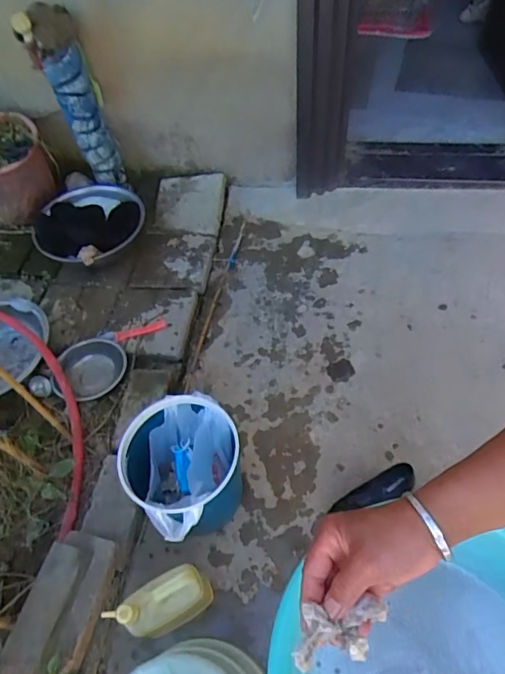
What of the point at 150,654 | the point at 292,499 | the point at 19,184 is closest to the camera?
the point at 150,654

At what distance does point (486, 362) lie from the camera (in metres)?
1.24

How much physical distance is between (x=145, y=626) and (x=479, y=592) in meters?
0.56

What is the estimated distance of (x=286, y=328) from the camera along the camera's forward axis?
136.7 cm

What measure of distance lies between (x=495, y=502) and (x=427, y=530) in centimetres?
5.4

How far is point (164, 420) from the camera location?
3.285 ft

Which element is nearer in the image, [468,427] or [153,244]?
[468,427]

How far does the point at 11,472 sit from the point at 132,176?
1286 millimetres

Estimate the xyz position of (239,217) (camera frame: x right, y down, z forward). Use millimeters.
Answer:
(-47, -420, 1630)

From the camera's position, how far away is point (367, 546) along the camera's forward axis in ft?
1.12

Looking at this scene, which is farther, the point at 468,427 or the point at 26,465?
the point at 468,427

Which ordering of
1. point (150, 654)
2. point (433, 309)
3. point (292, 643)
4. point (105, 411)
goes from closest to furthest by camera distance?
point (292, 643) → point (150, 654) → point (105, 411) → point (433, 309)

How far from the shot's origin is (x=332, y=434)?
1.17m

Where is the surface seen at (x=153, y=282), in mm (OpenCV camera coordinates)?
(-315, -174, 1477)

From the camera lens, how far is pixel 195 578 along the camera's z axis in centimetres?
84.1

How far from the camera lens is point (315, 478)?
1.11 m

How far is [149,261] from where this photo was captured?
1535 mm

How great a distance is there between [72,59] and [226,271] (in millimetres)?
742

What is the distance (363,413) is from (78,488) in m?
0.72

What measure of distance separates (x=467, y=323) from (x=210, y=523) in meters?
0.89

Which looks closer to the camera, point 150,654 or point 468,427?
point 150,654

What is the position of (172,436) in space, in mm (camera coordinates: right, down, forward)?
(-174, 217, 1017)

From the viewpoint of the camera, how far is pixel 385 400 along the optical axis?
3.986 ft
